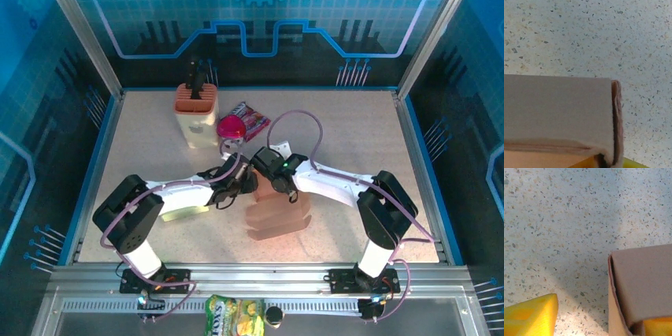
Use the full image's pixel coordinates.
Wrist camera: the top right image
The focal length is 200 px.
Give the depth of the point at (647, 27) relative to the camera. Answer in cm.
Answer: 23.5 centimetres
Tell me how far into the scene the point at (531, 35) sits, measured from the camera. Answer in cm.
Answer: 18.5 centimetres
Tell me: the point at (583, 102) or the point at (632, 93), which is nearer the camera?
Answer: the point at (583, 102)
